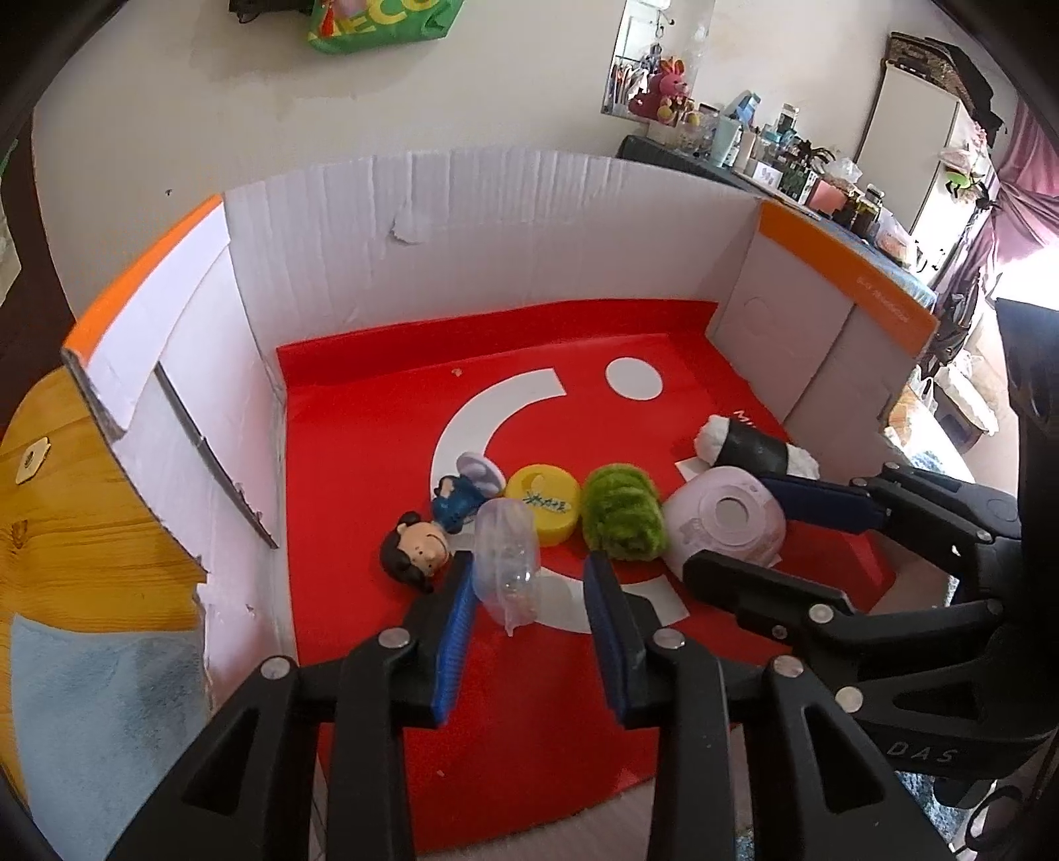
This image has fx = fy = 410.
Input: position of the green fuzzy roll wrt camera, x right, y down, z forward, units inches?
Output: 1.2, 0.7, 5.3
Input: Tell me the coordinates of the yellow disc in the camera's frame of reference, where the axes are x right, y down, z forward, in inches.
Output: 0.2, 0.6, 5.7
